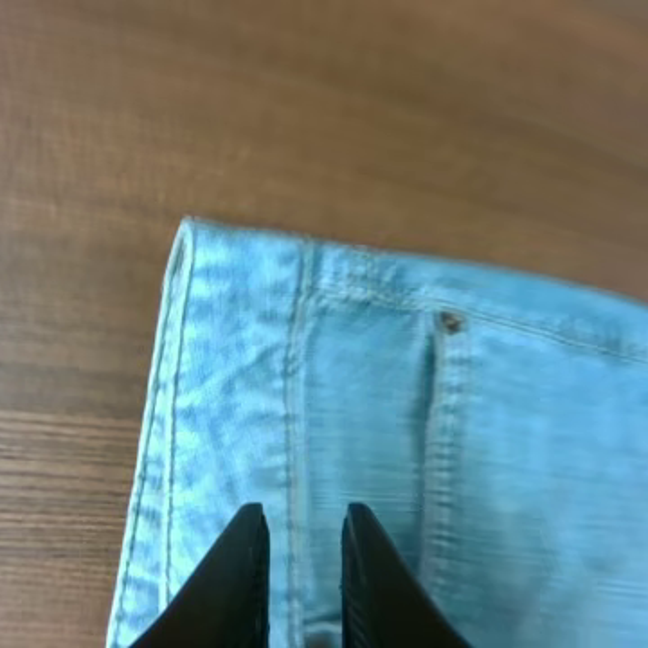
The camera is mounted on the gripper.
**Question:** Question for the scene: gripper goes 3 inches ahead in its facing direction — is the denim still beyond it? Reply YES or NO.
**Answer:** YES

**Question:** how far is the denim off the gripper centerline, left or right?
**Answer:** Right by 4.6 inches

